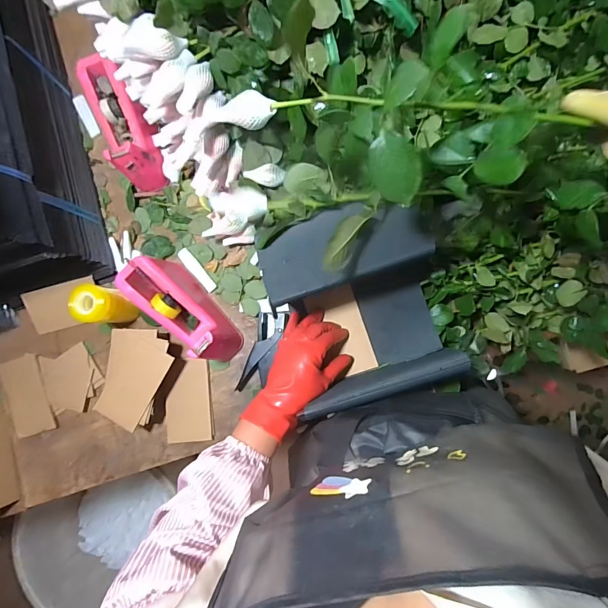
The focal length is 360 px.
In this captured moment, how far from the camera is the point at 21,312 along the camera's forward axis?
27.51 inches

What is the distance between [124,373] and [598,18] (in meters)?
0.890

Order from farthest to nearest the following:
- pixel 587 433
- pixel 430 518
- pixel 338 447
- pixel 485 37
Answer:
pixel 587 433 → pixel 485 37 → pixel 338 447 → pixel 430 518

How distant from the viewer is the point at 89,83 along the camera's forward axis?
60.4cm

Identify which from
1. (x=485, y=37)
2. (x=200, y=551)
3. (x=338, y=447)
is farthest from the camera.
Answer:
(x=485, y=37)

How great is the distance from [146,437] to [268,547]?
0.502 meters

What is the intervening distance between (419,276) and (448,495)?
1.221 ft

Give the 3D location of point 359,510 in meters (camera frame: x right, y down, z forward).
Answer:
(0.039, 0.142, 0.245)

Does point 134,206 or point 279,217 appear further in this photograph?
point 134,206

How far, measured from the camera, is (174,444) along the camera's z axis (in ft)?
2.150

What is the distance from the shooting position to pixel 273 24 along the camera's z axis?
0.454 m

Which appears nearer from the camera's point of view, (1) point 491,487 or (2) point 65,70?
(1) point 491,487

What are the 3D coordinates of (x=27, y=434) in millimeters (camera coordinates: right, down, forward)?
(-510, 243, 692)

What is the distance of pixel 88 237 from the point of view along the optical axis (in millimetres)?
634

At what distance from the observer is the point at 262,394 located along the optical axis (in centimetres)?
47.9

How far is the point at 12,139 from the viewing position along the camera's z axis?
53.3 cm

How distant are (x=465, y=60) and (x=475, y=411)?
1.212 feet

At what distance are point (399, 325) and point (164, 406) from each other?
436 mm

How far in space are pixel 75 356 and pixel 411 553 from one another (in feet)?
2.212

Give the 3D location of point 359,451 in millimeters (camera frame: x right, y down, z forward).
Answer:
(66, 172, 414)

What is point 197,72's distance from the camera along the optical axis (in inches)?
18.31

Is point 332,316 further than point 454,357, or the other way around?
point 332,316

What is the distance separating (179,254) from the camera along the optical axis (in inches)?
25.52
